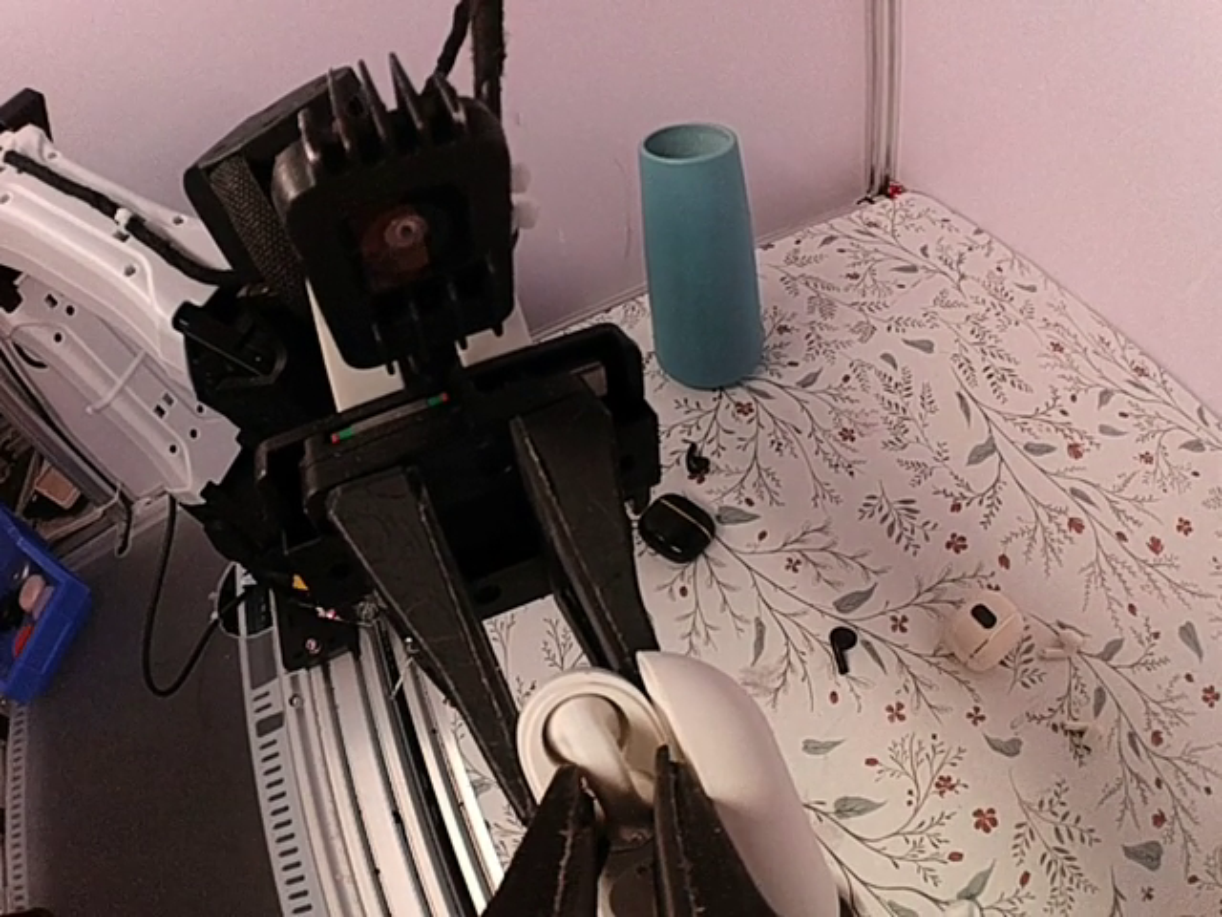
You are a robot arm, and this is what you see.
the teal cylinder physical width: 8.6 centimetres.
